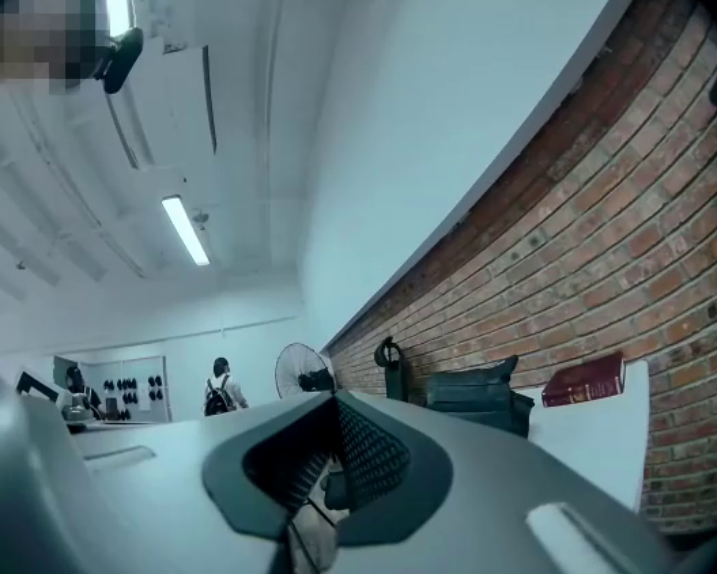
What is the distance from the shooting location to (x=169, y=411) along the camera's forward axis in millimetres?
2030

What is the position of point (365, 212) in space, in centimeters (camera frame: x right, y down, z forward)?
(4.4, -44.0, 118.2)

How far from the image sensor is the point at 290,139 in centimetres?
164.0

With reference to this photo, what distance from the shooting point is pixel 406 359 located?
4.213 feet

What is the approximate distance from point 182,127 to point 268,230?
67.11 inches

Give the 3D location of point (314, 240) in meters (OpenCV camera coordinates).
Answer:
(-0.478, -0.524, 2.206)

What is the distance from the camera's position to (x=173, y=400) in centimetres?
212.5

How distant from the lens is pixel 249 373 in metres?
2.685

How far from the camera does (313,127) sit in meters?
1.612

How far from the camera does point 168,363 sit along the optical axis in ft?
7.475

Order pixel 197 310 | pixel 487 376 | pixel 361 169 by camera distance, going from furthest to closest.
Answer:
pixel 197 310 > pixel 361 169 > pixel 487 376

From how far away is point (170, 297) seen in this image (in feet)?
8.565

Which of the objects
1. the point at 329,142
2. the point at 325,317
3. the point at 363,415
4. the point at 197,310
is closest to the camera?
the point at 363,415

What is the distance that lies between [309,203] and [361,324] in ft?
4.773

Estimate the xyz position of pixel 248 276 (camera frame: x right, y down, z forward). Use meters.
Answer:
(-1.893, -0.183, 3.235)

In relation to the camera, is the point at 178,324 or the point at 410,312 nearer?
the point at 410,312

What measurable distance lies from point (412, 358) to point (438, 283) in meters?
0.522

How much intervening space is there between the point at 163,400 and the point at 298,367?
8.277ft

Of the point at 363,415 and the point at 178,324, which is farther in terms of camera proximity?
the point at 178,324

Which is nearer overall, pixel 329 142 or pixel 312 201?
pixel 329 142

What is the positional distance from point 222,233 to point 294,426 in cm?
299.5

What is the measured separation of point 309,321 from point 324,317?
2.782 feet

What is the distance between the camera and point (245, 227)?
7.970 ft
